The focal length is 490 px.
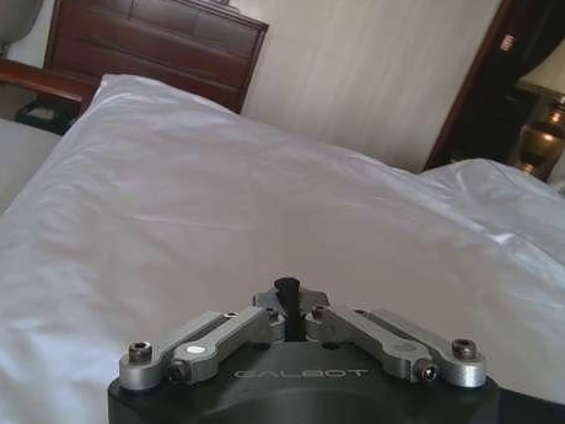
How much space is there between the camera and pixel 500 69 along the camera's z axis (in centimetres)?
340.0

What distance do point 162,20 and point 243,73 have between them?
1.776ft

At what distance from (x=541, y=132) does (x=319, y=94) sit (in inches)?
59.69

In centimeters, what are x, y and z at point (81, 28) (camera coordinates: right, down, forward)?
(-109.9, -100.3, 255.7)

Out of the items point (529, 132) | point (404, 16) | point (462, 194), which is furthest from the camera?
point (404, 16)

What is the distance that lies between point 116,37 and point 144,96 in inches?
65.79

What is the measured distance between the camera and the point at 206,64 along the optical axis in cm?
276.4

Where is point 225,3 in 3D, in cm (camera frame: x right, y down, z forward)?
(-36.2, -132.6, 300.2)

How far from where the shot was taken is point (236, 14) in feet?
8.84

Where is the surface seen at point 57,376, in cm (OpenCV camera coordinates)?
(-17.1, 12.5, 36.4)

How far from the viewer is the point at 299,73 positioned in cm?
334.7

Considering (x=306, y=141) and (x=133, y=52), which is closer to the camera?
(x=306, y=141)

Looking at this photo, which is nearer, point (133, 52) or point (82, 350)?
point (82, 350)

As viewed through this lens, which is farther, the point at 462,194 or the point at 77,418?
the point at 462,194

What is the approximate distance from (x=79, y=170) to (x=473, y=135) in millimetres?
3318

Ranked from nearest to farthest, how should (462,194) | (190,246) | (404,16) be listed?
(190,246)
(462,194)
(404,16)

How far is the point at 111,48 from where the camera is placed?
103.31 inches

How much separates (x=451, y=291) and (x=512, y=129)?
301.5 cm

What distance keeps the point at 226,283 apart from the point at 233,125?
769 millimetres

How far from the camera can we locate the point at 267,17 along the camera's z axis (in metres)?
3.15

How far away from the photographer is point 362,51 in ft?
11.02

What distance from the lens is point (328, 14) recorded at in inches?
126.52

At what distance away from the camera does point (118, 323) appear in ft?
1.42
